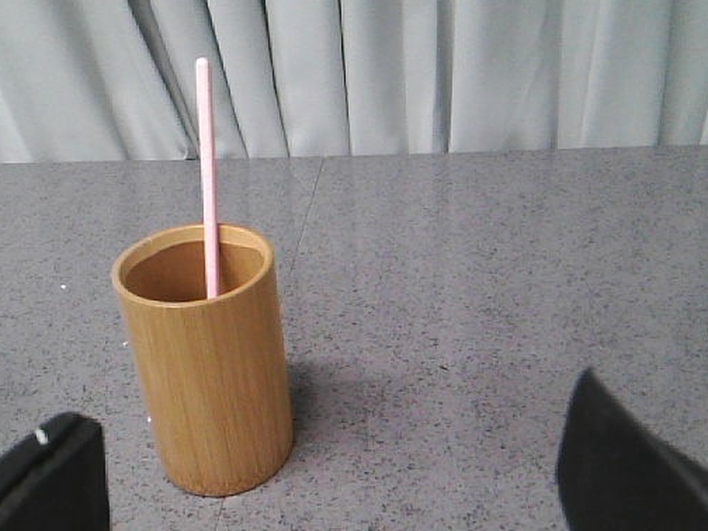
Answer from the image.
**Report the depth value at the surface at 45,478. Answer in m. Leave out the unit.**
0.092

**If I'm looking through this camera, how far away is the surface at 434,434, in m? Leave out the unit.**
0.416

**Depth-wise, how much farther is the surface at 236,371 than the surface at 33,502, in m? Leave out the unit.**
0.252

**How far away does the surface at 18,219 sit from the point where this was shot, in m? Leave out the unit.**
0.688

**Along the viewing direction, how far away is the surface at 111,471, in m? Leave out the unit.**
0.401

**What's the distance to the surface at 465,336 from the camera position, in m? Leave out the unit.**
0.494

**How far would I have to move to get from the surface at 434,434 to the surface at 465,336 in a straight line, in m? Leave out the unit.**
0.098

